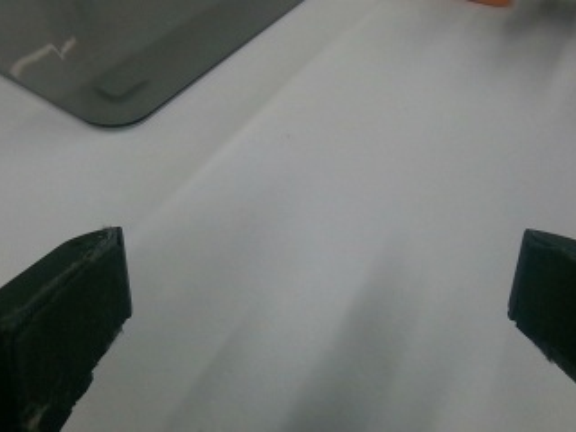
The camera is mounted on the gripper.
[request] distance from camera to the point at (353, 272)?
1. 9.3 centimetres
2. 47.7 centimetres
3. 16.0 centimetres
4. 27.7 centimetres
[reply] 3
[request] Which one's further back, the point at (346, 51) or the point at (139, 236)?
1. the point at (346, 51)
2. the point at (139, 236)
[reply] 1
[request] Depth check: which is nearer the camera, the point at (528, 288) or the point at (261, 256)?
1. the point at (261, 256)
2. the point at (528, 288)
[reply] 2
[request] What distance separates the point at (326, 195) from the camera?
1. 2.1 centimetres
2. 8.9 centimetres
3. 18.2 centimetres
4. 4.3 centimetres
[reply] 3
[request] camera to the point at (319, 166) distance pls
1. 10.5 centimetres
2. 19.1 centimetres
3. 5.8 centimetres
4. 3.2 centimetres
[reply] 2
[request] Tell me the distance between the point at (528, 288) and the point at (346, 51).
1. 14.6 centimetres
2. 10.1 centimetres
3. 7.0 centimetres
4. 21.1 centimetres
[reply] 4
[request] Work out how far the point at (261, 256) is from the point at (319, 166).
1. 4.0 centimetres
2. 5.8 centimetres
[reply] 2
